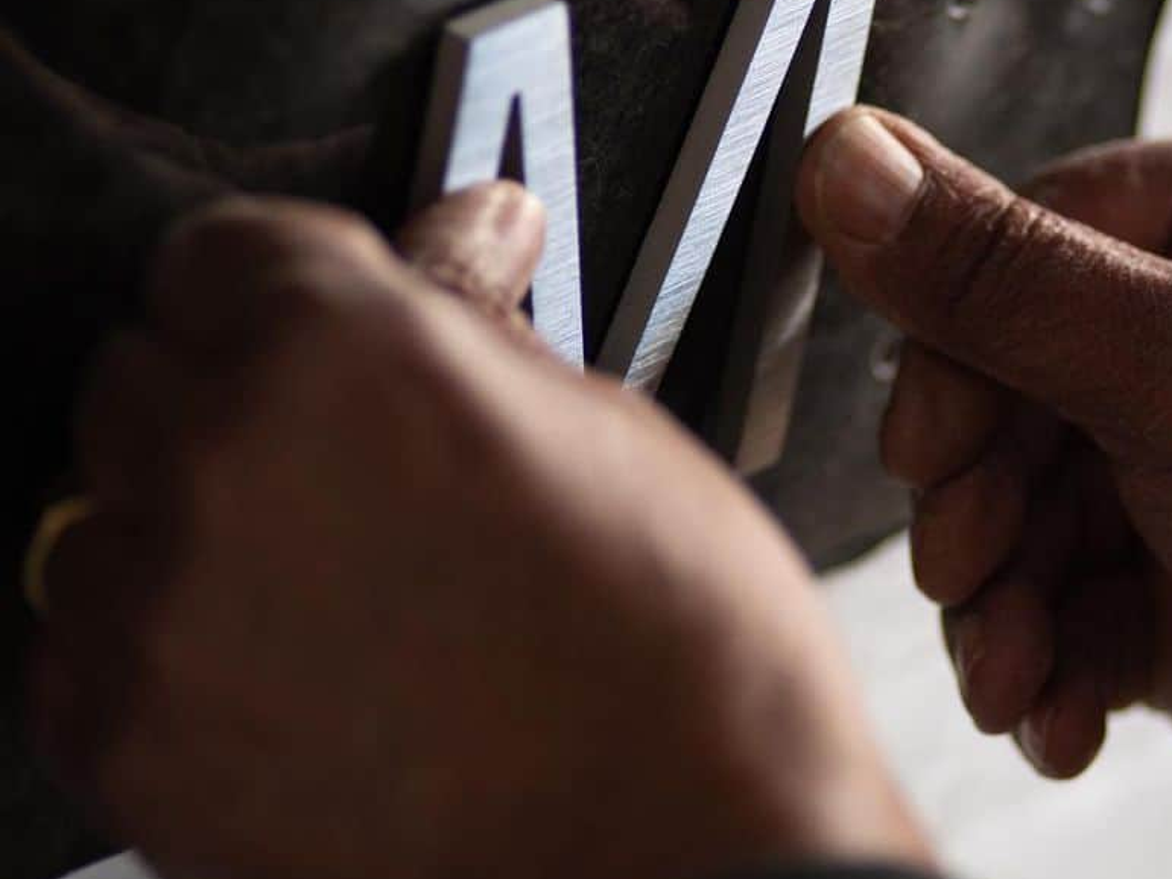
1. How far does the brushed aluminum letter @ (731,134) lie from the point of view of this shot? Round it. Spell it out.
Forty-eight centimetres
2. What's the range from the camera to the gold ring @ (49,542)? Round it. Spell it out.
Forty-one centimetres
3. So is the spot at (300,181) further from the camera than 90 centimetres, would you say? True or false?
False
